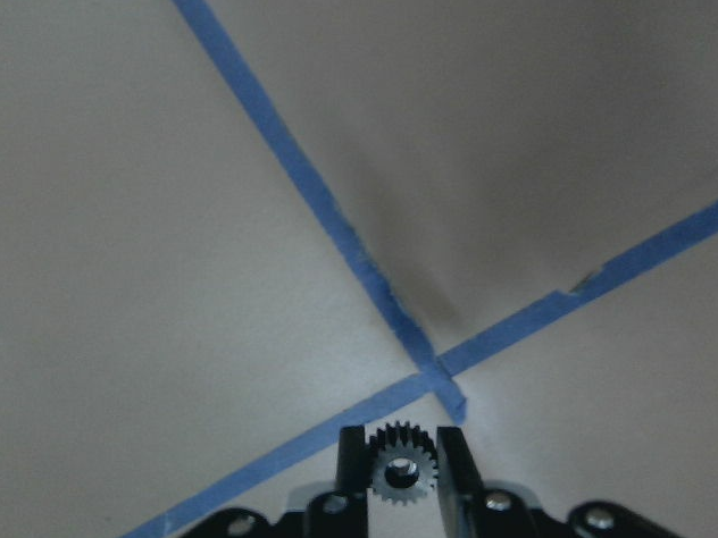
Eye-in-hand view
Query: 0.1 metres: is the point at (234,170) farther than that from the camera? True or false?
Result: True.
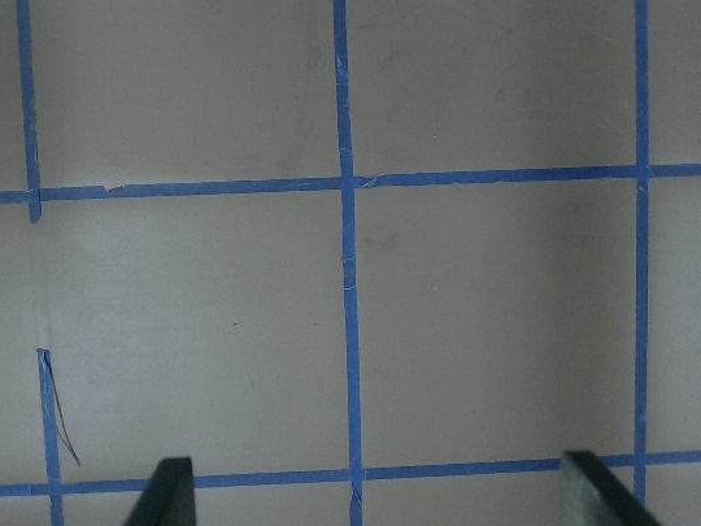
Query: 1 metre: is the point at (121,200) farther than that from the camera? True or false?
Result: False.
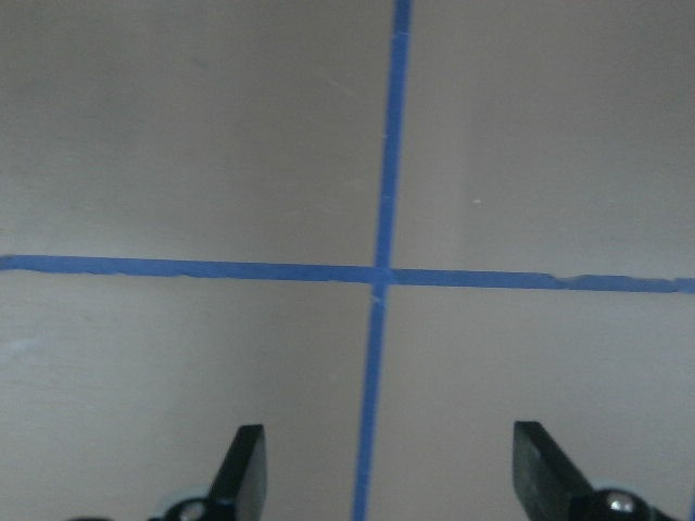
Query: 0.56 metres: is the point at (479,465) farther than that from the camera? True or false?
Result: False.
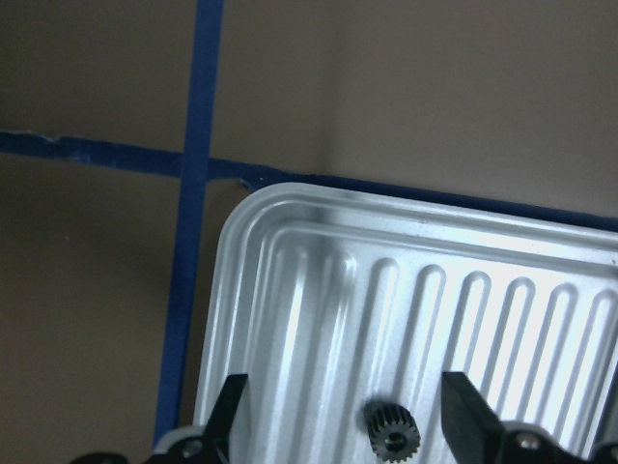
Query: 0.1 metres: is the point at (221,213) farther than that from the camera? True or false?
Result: True.
